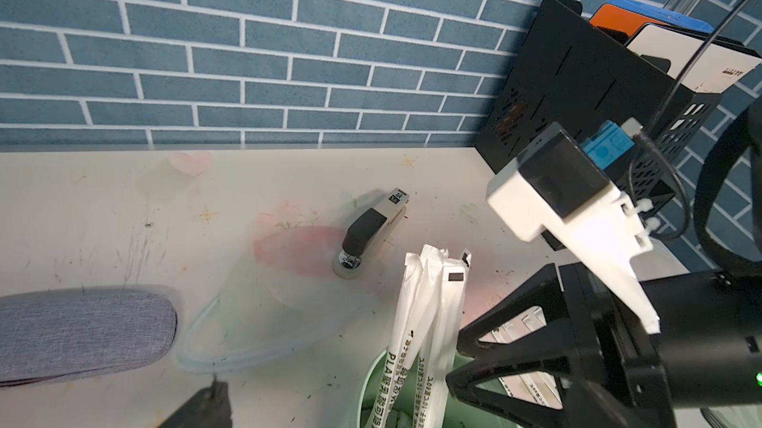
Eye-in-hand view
The straight-line distance between the gripper tips and the grey case at 44,338 is thirteen inches.
The gripper's remaining advance to be level with the stapler at 371,226 is twelve inches.
The stapler at 371,226 is positioned to the gripper's left.
